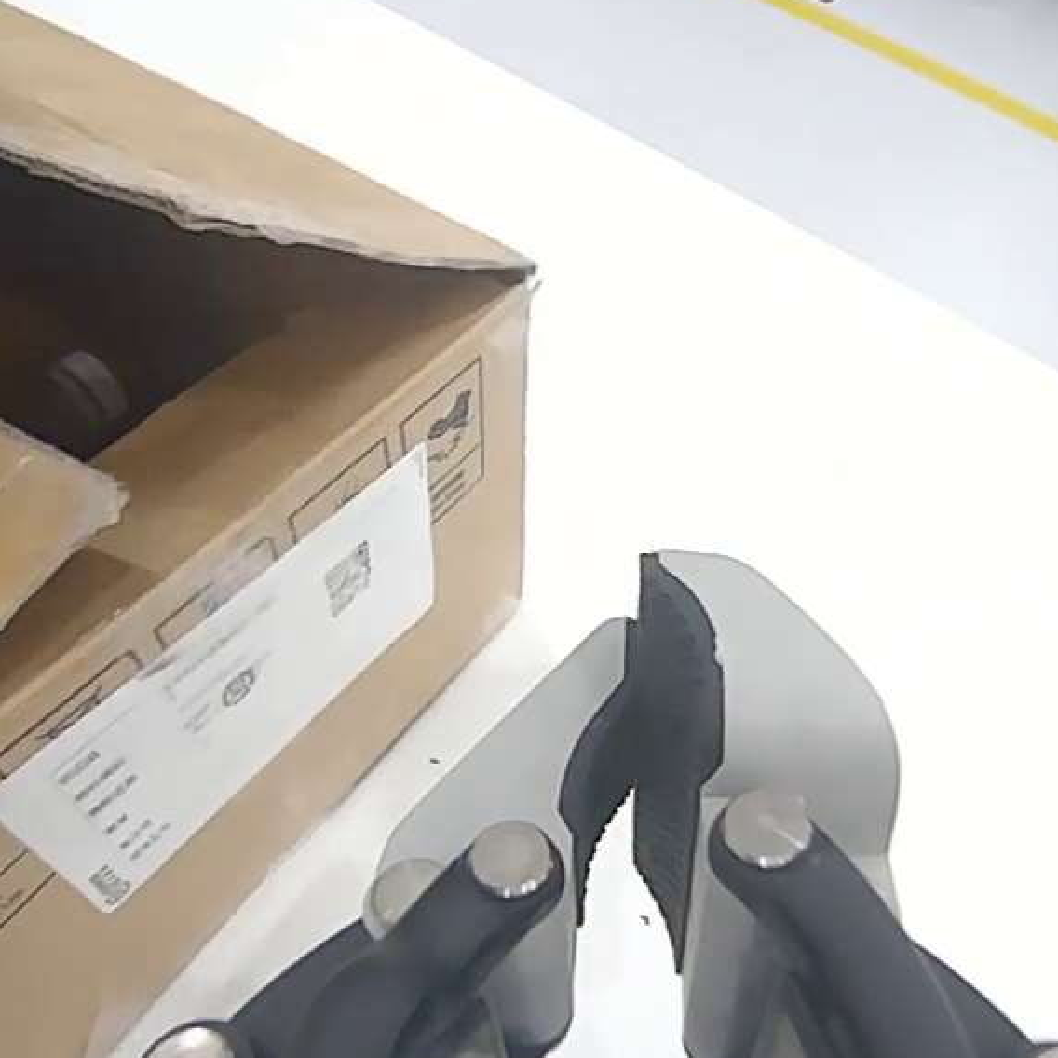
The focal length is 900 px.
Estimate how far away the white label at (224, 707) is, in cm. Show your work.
Actual span ≈ 12.8 cm
Edges: (43, 856), (431, 539)
Apparent span = √((431 - 43)² + (856 - 539)²) = 501 px
Distance from the camera = focal length · actual span / apparent span = 900 · 12.8 / 501 = 23.0 cm
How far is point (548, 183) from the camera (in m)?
0.54
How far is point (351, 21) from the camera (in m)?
0.62
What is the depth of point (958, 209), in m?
1.75
